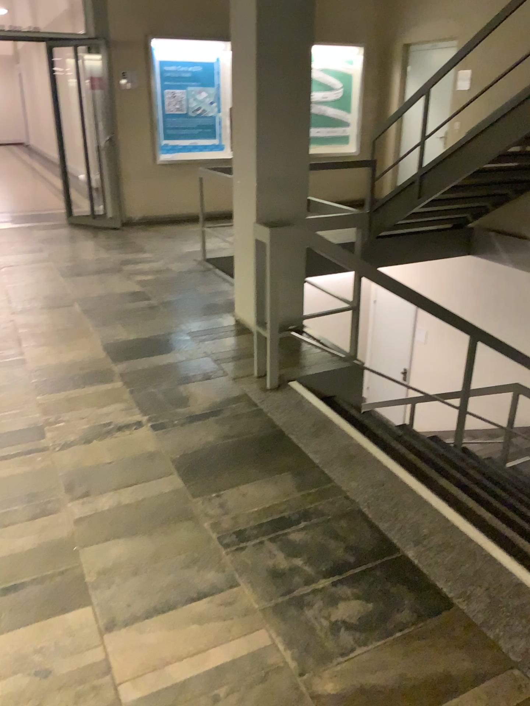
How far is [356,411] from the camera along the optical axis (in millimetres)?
3514

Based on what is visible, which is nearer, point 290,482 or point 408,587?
point 408,587

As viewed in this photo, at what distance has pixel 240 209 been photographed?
3.75 m

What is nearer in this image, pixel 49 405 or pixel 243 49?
pixel 49 405

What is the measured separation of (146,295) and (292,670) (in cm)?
362

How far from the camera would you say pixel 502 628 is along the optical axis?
178 centimetres

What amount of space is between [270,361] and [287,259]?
0.57 metres

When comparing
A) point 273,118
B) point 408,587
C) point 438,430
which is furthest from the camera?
point 438,430

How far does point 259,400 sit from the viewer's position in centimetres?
317

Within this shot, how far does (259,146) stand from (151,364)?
149cm

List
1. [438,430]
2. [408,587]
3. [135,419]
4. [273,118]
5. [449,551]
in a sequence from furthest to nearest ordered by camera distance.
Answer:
[438,430], [273,118], [135,419], [449,551], [408,587]

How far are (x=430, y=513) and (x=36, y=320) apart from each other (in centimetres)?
317

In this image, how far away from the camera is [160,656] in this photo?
1686 millimetres

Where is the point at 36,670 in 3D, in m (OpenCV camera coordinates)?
(-0.64, 0.91, 1.64)

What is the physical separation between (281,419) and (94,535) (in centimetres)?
113

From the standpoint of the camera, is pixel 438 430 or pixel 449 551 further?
pixel 438 430

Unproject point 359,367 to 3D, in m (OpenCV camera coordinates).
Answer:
(0.59, 0.13, 3.64)

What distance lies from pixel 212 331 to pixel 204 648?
2606 millimetres

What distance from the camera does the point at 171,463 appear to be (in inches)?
103

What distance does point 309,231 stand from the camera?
3156 mm

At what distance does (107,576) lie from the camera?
1965 mm

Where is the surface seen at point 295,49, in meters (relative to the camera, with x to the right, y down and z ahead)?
(0.18, -1.71, 3.39)

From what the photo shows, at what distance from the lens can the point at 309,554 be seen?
81.8 inches
